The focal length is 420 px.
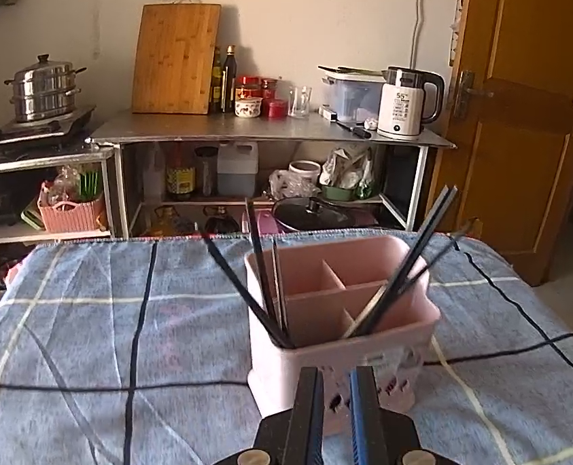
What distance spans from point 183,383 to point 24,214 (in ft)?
3.967

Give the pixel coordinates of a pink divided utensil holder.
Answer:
(346,332)

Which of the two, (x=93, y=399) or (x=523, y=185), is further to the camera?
(x=523, y=185)

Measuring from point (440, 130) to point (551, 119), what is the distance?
0.547 metres

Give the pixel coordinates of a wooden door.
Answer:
(529, 68)

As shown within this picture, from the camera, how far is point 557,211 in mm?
1699

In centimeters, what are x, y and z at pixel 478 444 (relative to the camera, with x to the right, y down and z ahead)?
(17.3, 19.5, 31.9)

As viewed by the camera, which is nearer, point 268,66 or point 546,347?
point 546,347

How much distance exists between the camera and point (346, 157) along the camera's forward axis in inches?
61.29

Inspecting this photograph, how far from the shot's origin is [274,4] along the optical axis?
150.1cm

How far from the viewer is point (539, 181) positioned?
5.301 feet

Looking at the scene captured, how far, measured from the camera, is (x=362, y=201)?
171.7 cm

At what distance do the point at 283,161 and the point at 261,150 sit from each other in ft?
0.371

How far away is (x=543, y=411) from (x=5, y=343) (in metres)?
0.614

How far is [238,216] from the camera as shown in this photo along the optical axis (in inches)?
68.49

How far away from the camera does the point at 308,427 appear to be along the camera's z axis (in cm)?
8.9

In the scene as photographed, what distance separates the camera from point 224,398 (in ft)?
1.227

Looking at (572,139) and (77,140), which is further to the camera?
(572,139)

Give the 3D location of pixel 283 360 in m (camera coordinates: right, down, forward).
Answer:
(-0.004, 0.092, 0.290)

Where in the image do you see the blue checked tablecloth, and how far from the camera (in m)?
(74, 373), 0.381 m
